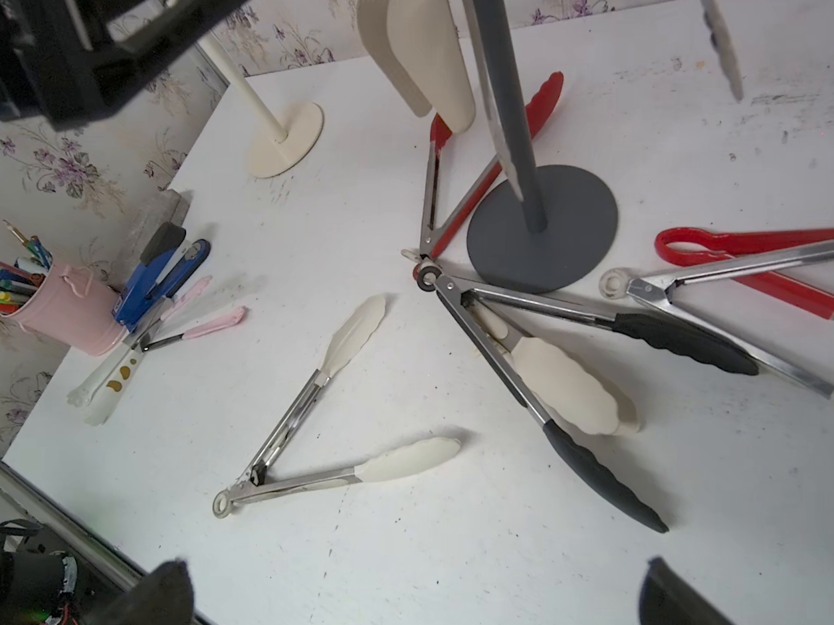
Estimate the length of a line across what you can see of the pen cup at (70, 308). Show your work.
Real size ≈ 9.6 cm
Opposite edges: (59, 340), (86, 268)
Size in pixels = √((86 − 59)² + (340 − 268)²) = 77 px
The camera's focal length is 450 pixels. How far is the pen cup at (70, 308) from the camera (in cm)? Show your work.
Depth = focal length × real size ÷ size in pixels = 450 × 9.6 ÷ 77 = 56.1 cm
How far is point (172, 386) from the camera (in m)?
0.549
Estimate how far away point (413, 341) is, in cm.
43.5
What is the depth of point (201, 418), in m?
0.506
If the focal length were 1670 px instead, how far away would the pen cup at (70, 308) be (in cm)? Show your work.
Depth = focal length × real size ÷ size in pixels = 1670 × 9.6 ÷ 77 = 208.2 cm
